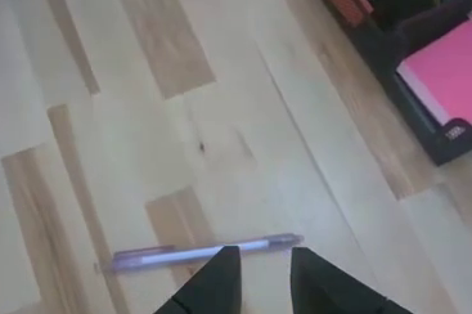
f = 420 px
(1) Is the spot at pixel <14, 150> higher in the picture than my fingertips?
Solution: Yes.
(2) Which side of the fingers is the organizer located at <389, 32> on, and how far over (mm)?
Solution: Estimate: 111 mm to the right.
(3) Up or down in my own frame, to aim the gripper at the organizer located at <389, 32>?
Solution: It's up in the gripper's frame.
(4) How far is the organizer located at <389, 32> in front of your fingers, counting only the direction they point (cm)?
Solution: 24 cm more.
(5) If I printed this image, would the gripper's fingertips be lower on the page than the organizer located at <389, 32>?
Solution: Yes.
